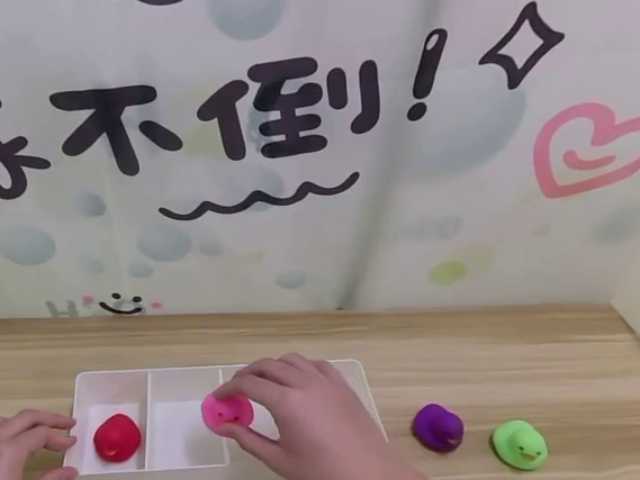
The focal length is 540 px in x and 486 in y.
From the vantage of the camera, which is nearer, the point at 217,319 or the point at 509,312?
the point at 217,319

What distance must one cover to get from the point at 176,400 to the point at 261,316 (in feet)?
0.609

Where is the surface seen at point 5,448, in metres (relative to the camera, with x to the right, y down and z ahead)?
(-0.230, 0.172, 0.354)

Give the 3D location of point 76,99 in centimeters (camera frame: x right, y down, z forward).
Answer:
(-20.6, -13.5, 43.3)

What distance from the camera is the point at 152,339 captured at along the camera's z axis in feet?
2.092

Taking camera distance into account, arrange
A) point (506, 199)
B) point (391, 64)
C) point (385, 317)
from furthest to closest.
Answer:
point (385, 317), point (506, 199), point (391, 64)

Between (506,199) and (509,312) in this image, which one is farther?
(509,312)

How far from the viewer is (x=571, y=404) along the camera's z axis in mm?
662

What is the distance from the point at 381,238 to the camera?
2.092ft

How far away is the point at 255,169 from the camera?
0.517m

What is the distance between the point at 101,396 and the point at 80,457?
0.232ft

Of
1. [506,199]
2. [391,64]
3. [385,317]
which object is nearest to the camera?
[391,64]

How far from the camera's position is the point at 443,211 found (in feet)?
2.091

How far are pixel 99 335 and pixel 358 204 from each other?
35.5 centimetres

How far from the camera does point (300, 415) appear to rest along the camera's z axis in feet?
1.247

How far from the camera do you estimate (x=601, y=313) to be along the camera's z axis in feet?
2.551

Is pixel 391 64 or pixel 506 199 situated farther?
pixel 506 199

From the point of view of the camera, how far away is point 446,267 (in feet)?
2.335

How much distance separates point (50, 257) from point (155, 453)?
25.8 centimetres

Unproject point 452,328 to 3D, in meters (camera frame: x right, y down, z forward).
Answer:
(0.164, 0.127, 0.738)

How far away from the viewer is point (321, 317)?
717mm

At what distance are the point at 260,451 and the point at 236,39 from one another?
35.1cm

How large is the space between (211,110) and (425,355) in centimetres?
42.0
